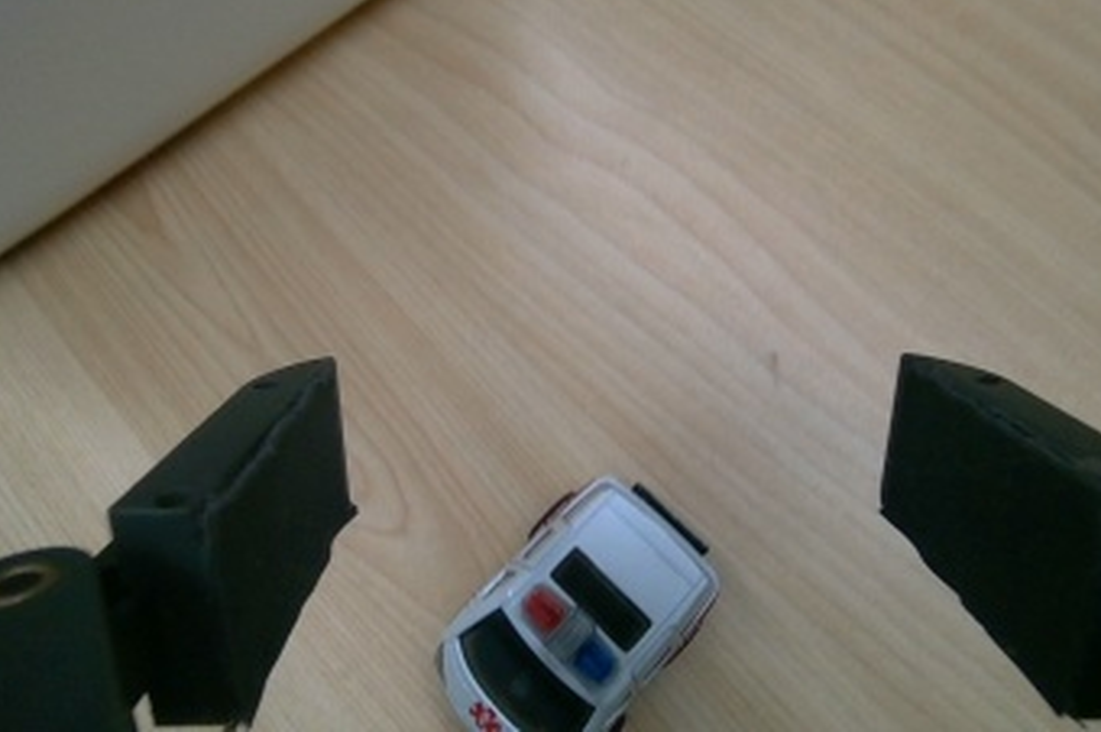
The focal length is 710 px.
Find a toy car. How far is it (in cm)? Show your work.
Pixel: (584, 617)
Opposite edges: (509, 565), (643, 683)
Span in the image = √((643 − 509)² + (683 − 565)²) = 179 px
Real span ≈ 3.4 cm
Distance = focal length × real span ÷ span in the image = 710 × 3.4 ÷ 179 = 13.5 cm
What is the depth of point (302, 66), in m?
0.23
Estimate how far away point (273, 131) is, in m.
0.22
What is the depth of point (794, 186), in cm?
21.4
